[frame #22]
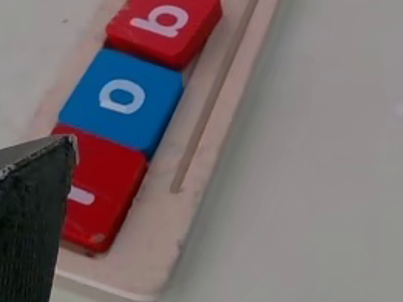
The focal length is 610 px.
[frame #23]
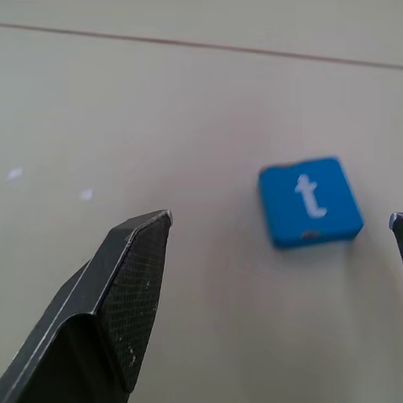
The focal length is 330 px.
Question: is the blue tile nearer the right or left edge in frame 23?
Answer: right

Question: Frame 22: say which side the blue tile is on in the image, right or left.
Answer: left

